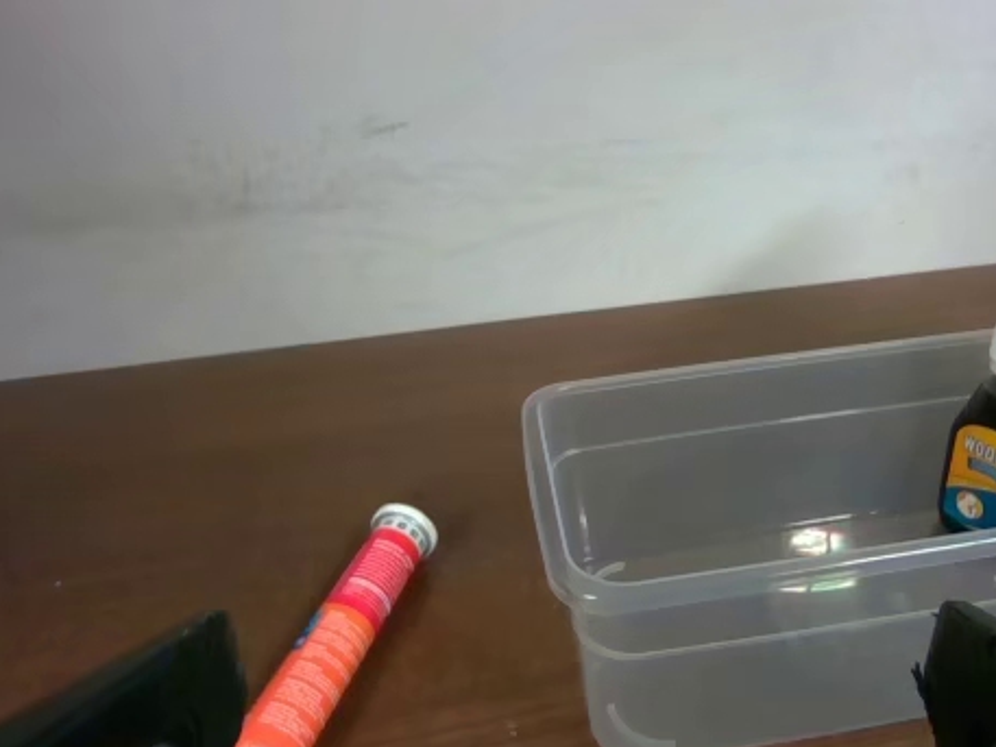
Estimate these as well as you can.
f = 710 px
Which side of centre, right or left, is the only one the orange tube is absent from?

right

To hide the part of the container near <798, 589>, which half of the photo should you cover, the left or right?

right

When adding a border on one side to centre the container near <798, 589>, which side gets the border, left or right?

right

